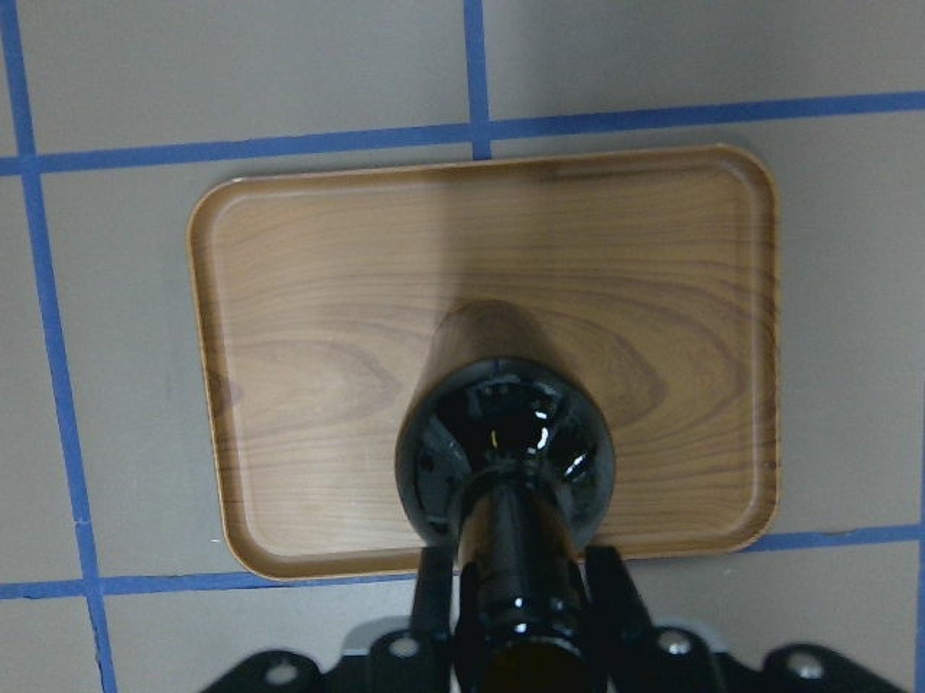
Please give the three-axis offset from the jaws to the tray at (638, 253). Reply in plain English.
Answer:
8.0 centimeters right, 8.7 centimeters up and 20.9 centimeters forward to get there.
